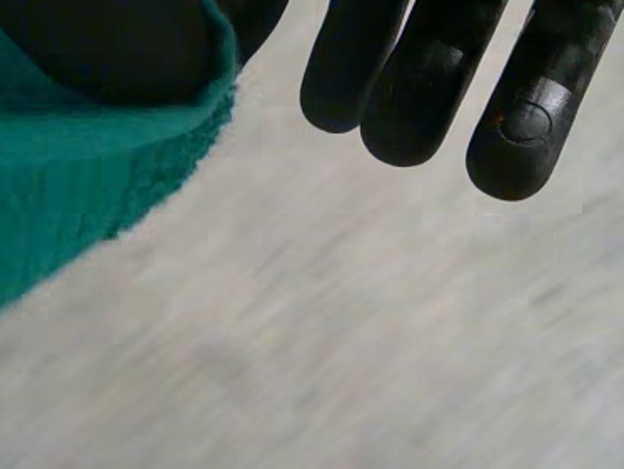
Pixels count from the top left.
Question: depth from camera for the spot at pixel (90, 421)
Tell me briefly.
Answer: 0.513 m or so.

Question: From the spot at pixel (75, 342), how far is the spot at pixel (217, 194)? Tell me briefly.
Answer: Around 0.170 m, point to point.

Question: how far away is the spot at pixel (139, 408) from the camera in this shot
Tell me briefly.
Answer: Approximately 0.525 m.

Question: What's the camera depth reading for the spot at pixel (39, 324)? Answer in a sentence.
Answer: The spot at pixel (39, 324) sits about 0.521 m away.

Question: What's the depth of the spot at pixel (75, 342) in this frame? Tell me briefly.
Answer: Maybe 0.525 m.

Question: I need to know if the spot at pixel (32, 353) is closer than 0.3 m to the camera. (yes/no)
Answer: No

